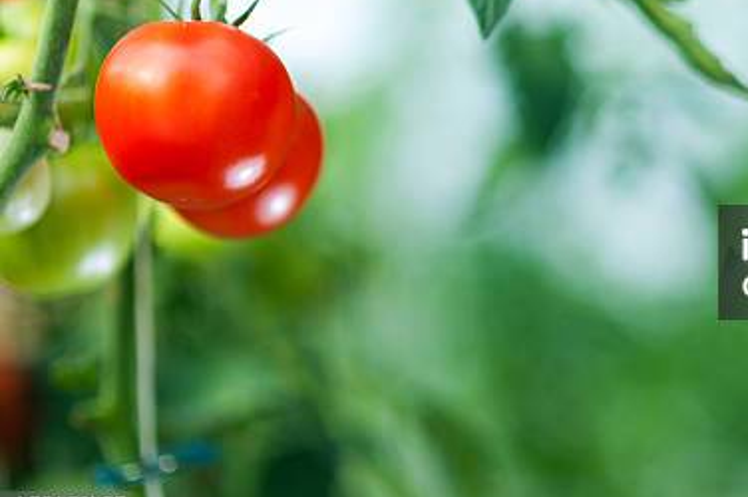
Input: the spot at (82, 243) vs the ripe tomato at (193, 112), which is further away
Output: The spot at (82, 243) is deeper.
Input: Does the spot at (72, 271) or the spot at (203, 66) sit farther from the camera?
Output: The spot at (72, 271) lies farther out.
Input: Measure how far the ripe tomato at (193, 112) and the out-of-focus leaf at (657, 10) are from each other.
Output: Roughly 18.7 cm in a straight line.
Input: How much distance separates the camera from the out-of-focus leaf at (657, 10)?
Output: 84.0 cm, roughly.
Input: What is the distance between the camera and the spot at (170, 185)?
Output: Depth: 73.6 cm.
